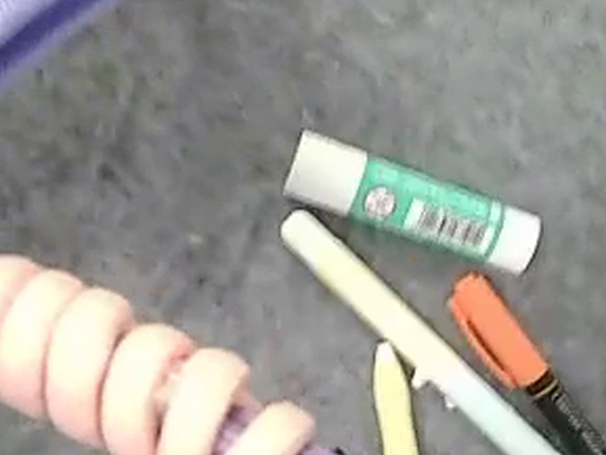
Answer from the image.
Quick check: width of the glue stick in cm? Answer in a sentence. I'd say 2.0 centimetres.
Please, the length of the glue stick in cm? Tell me briefly. Probably 8.4 centimetres.
